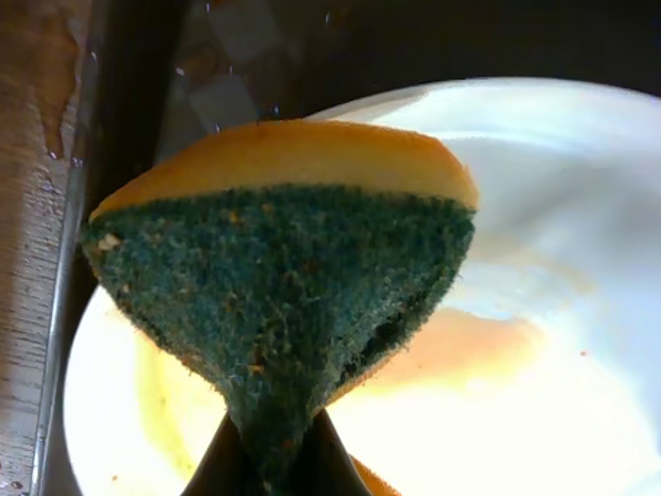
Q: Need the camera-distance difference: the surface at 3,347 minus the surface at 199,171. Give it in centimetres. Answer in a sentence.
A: Depth difference is 6.3cm.
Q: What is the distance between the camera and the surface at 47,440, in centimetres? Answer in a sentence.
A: Its depth is about 15.1cm.
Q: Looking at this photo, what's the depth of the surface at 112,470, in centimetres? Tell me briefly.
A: 12.9cm, roughly.
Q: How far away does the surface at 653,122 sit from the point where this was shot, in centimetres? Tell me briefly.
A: Looks like 10.5cm.
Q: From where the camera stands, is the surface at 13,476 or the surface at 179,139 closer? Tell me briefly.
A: the surface at 179,139
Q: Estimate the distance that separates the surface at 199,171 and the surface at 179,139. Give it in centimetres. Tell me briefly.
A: Looks like 4.5cm.
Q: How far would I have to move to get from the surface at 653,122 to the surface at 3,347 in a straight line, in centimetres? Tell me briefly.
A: approx 18.0cm
